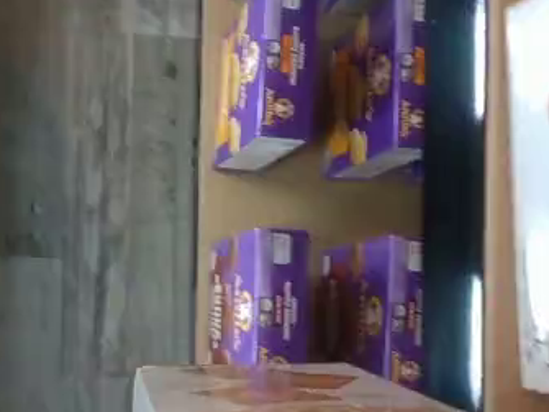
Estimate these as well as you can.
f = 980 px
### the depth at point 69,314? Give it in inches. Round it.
41in.

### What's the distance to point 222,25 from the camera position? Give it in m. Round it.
1.05m.

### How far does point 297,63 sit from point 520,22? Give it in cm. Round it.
48cm.

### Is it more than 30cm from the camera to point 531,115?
Yep.

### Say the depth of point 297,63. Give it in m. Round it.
0.85m.

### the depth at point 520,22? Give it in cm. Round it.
38cm.

